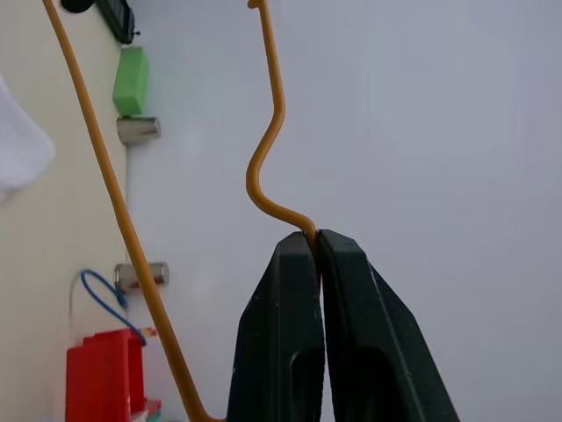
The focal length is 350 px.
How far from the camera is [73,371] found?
16.55 inches

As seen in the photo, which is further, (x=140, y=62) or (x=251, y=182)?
(x=140, y=62)

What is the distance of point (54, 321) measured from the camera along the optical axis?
16.21 inches

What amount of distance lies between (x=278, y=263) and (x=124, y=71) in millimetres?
801

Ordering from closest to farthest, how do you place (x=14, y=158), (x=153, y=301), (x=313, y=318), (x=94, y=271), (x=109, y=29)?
(x=313, y=318) → (x=153, y=301) → (x=14, y=158) → (x=94, y=271) → (x=109, y=29)

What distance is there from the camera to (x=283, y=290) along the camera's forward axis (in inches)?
2.68

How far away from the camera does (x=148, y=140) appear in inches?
29.50

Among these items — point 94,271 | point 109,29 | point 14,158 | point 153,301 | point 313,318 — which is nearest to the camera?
point 313,318

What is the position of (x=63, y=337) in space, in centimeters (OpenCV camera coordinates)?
(-26.3, 15.5, 42.5)

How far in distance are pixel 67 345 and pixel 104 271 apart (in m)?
0.15

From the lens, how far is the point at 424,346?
6.2 cm

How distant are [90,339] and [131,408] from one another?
122 millimetres

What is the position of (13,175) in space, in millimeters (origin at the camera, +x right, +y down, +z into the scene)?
(-283, -40, 369)

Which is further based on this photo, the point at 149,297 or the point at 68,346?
the point at 68,346

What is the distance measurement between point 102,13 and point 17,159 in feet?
1.54

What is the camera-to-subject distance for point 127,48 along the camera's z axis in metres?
0.77

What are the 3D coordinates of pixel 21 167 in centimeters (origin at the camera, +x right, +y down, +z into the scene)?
(-28.4, -5.0, 38.3)

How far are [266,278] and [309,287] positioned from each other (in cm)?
1.1

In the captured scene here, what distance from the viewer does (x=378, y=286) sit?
2.78 inches

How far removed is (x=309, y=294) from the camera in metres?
0.07

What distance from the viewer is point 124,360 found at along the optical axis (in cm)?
41.8

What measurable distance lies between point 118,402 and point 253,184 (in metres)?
0.42

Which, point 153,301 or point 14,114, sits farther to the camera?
point 14,114
